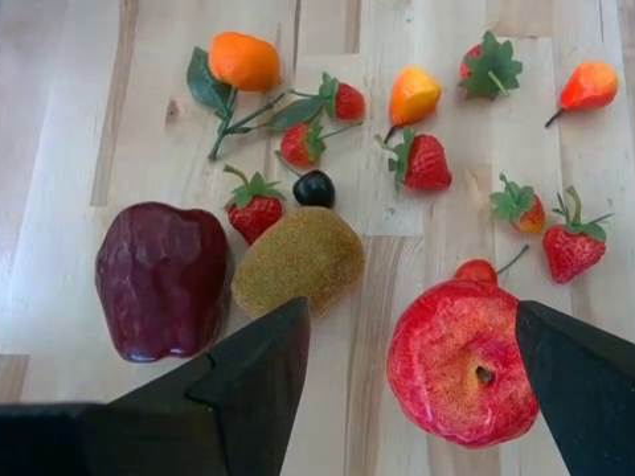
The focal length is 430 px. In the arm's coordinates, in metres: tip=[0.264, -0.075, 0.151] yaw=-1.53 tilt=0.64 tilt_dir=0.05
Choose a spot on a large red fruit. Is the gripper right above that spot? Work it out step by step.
Large red fruit: pixel (463, 360)
Spot straight below the gripper: (400, 341)
Error right in the picture ≈ 0.028 m
Error up in the picture ≈ -0.009 m
Picture right, in the arm's axes = (cos(yaw), sin(yaw)) = (cos(-1.53), sin(-1.53)) = (0.041, -0.999)
Picture up, in the arm's axes = (-sin(yaw), cos(yaw)) = (0.999, 0.041)
Move = error right × picture right + error up × picture up = 0.028 × (0.041, -0.999) + (-0.009) × (0.999, 0.041) = (-0.008, -0.028) m
New position = tip + move = (0.264, -0.075) + (-0.008, -0.028) = (0.256, -0.103) m
Length of the move = √((-0.008)² + (-0.028)²) = 0.029 m
Lined up (within 0.02 m)? 0.029 ≥ 0.02, so no
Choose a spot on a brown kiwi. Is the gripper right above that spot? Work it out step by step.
Brown kiwi: pixel (299, 258)
Spot straight below the gripper: (400, 341)
Error right in the picture ≈ -0.048 m
Error up in the picture ≈ 0.041 m
Picture right, in the arm's axes = (cos(yaw), sin(yaw)) = (cos(-1.53), sin(-1.53)) = (0.041, -0.999)
Picture up, in the arm's axes = (-sin(yaw), cos(yaw)) = (0.999, 0.041)
Move = error right × picture right + error up × picture up = -0.048 × (0.041, -0.999) + 0.041 × (0.999, 0.041) = (0.039, 0.050) m
New position = tip + move = (0.264, -0.075) + (0.039, 0.050) = (0.303, -0.025) m
Length of the move = √(0.039² + 0.050²) = 0.063 m
Lined up (within 0.02 m)? 0.063 ≥ 0.02, so no
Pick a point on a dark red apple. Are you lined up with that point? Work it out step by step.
Dark red apple: pixel (162, 279)
Spot straight below the gripper: (400, 341)
Error right in the picture ≈ -0.115 m
Error up in the picture ≈ 0.030 m
Picture right, in the arm's axes = (cos(yaw), sin(yaw)) = (cos(-1.53), sin(-1.53)) = (0.041, -0.999)
Picture up, in the arm's axes = (-sin(yaw), cos(yaw)) = (0.999, 0.041)
Move = error right × picture right + error up × picture up = -0.115 × (0.041, -0.999) + 0.030 × (0.999, 0.041) = (0.025, 0.116) m
New position = tip + move = (0.264, -0.075) + (0.025, 0.116) = (0.289, 0.041) m
Length of the move = √(0.025² + 0.116²) = 0.119 m
Lined up (within 0.02 m)? 0.119 ≥ 0.02, so no
